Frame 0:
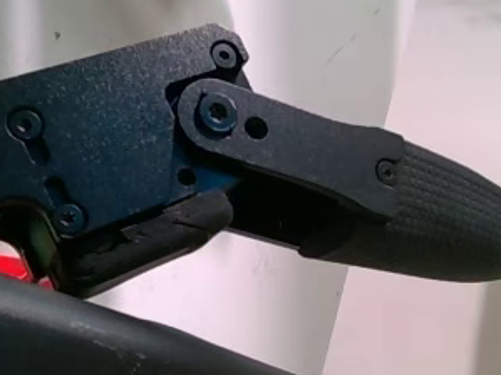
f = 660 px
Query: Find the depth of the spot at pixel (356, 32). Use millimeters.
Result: 667 millimetres
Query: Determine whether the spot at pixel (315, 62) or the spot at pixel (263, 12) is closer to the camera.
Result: the spot at pixel (263, 12)
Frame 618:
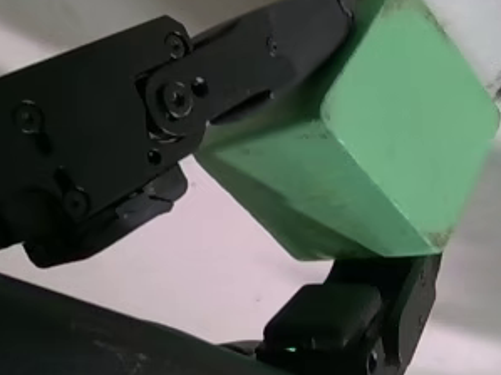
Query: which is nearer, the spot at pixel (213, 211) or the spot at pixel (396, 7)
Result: the spot at pixel (396, 7)
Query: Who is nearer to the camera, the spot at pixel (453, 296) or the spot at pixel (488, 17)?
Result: the spot at pixel (488, 17)
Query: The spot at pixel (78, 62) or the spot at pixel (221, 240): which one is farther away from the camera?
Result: the spot at pixel (221, 240)
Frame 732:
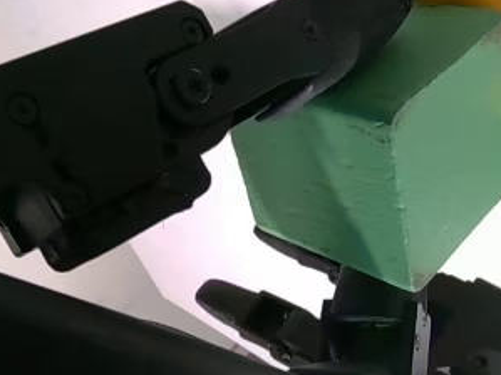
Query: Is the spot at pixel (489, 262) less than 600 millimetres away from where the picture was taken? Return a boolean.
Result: true
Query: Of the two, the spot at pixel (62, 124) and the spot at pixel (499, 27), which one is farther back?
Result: the spot at pixel (499, 27)
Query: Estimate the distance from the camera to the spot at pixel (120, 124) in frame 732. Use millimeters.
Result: 90 millimetres
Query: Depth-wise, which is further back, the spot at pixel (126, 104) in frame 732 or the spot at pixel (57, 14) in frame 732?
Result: the spot at pixel (57, 14) in frame 732
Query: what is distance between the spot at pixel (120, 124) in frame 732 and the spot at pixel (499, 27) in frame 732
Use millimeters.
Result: 81 millimetres
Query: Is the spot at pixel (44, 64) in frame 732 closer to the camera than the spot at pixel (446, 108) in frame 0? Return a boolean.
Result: true
